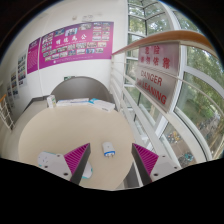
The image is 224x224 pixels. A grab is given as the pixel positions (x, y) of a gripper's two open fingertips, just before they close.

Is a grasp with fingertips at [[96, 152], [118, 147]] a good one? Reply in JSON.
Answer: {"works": true}

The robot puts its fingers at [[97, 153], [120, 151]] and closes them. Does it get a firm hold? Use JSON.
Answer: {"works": true}

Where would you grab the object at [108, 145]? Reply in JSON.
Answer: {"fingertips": [[100, 149], [115, 146]]}

